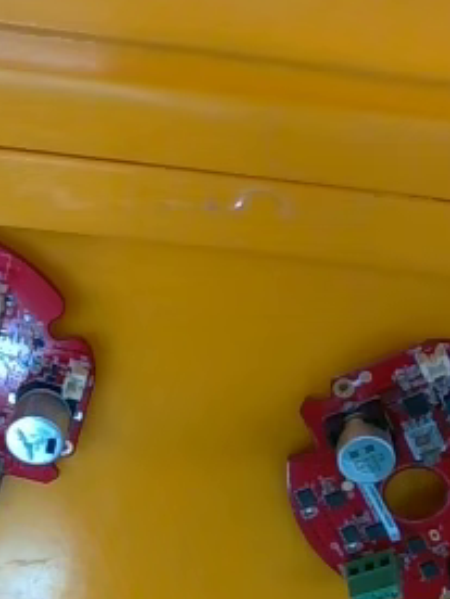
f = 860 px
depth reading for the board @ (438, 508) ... 263 mm
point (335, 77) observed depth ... 226 mm
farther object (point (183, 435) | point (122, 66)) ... point (183, 435)
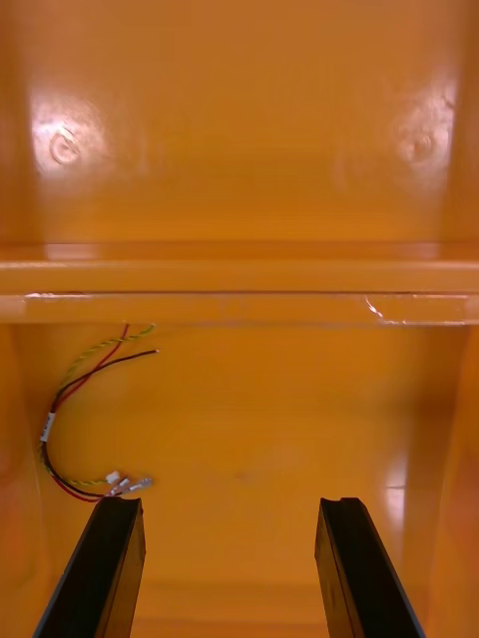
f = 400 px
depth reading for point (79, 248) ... 227 mm
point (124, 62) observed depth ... 223 mm
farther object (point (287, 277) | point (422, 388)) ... point (422, 388)
